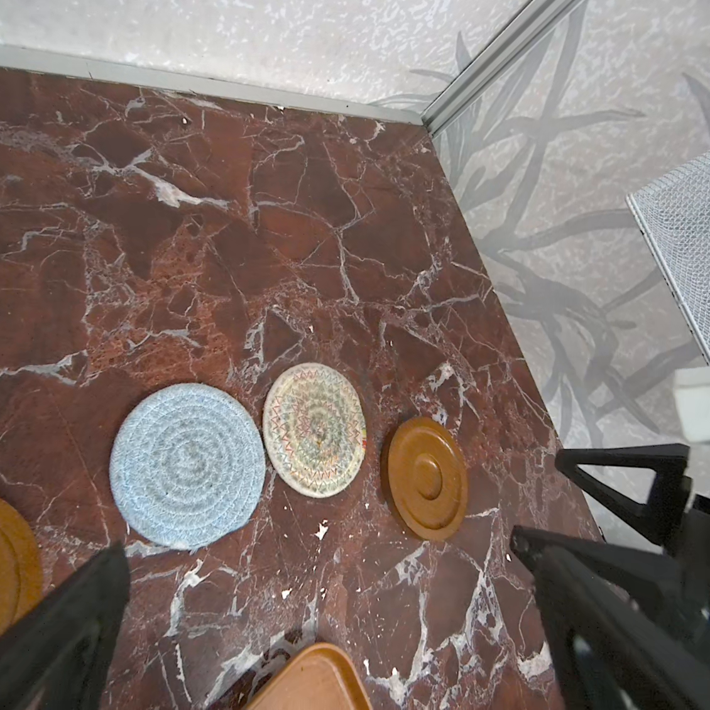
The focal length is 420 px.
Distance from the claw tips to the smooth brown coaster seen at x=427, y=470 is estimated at 0.354m.
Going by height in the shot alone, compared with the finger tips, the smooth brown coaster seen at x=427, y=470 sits higher.
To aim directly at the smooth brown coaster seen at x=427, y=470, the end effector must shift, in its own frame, down.
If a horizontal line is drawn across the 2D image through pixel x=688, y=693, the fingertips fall above it.
